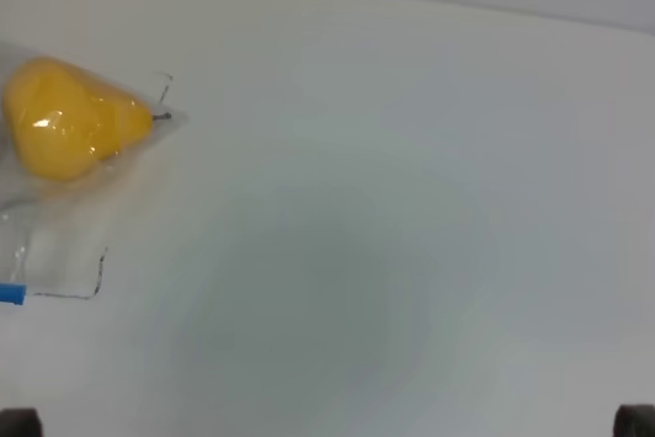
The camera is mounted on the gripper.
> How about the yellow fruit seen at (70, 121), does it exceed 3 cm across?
Yes
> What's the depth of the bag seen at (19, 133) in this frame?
~48.5 cm
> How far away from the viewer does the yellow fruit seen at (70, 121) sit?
~48.6 cm
